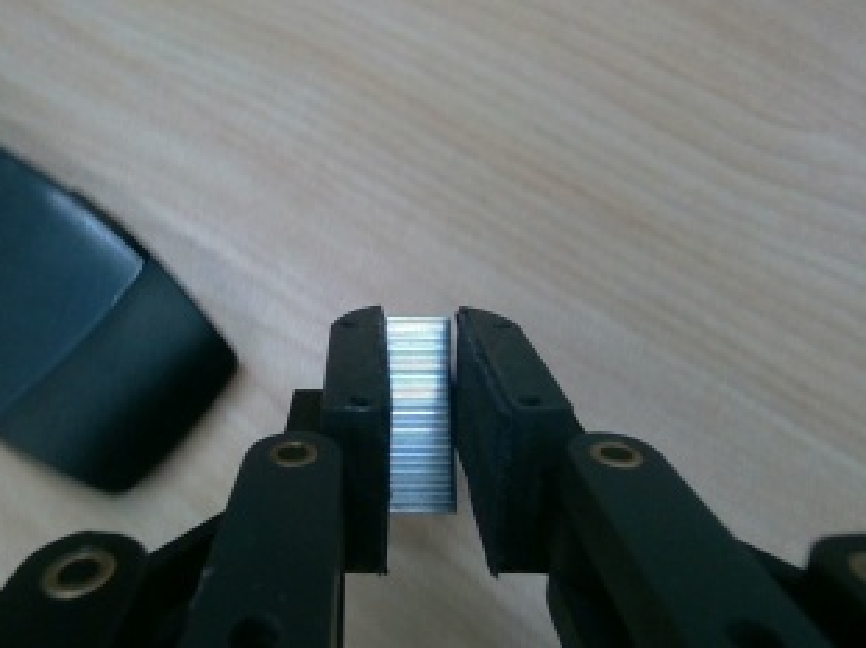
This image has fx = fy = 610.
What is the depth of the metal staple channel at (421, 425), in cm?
10.0
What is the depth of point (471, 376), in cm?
9.0
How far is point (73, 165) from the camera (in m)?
0.157
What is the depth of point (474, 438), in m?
0.088
